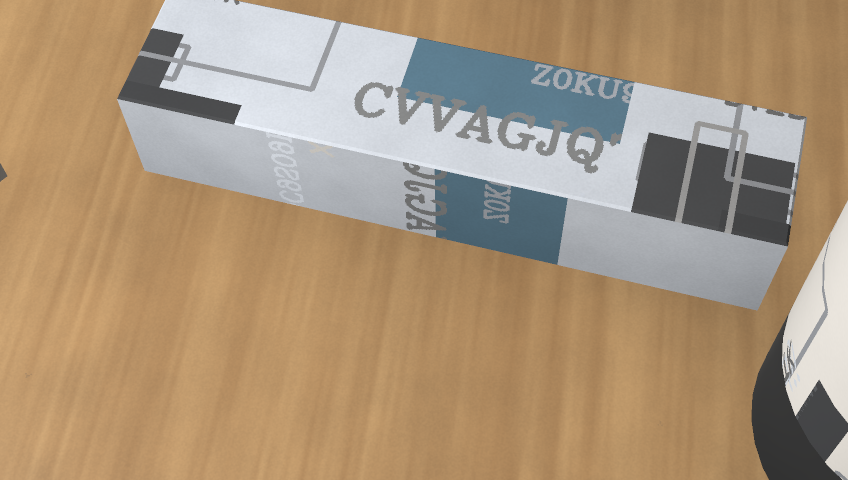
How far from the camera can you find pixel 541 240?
387mm

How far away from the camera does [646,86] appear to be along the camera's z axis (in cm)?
38.1

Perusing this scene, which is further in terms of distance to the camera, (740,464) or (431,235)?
(431,235)

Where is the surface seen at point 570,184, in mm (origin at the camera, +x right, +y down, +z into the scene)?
(43, -16, 364)

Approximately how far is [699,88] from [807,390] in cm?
14.7

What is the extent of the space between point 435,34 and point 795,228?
0.467 feet

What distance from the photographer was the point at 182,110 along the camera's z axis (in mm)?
380

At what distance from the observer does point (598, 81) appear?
38.3 centimetres

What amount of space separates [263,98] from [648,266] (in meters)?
0.13

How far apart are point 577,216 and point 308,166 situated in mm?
85

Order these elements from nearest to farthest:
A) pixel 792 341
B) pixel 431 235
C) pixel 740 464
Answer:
pixel 792 341 < pixel 740 464 < pixel 431 235

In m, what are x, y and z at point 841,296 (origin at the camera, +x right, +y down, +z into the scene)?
(0.096, 0.013, 0.286)

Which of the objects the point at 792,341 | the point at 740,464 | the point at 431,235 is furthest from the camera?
the point at 431,235

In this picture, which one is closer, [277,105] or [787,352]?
[787,352]

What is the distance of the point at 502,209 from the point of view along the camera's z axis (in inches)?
14.88

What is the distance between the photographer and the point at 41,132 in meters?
0.43

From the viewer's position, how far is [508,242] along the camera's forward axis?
1.292 ft

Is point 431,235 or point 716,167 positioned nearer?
point 716,167

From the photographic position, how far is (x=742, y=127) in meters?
0.37

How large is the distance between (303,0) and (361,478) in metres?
0.18

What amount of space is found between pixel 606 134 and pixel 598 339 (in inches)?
2.51

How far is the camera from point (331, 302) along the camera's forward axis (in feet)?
1.29

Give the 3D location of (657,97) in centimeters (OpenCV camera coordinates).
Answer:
(7.1, -4.3, 37.9)
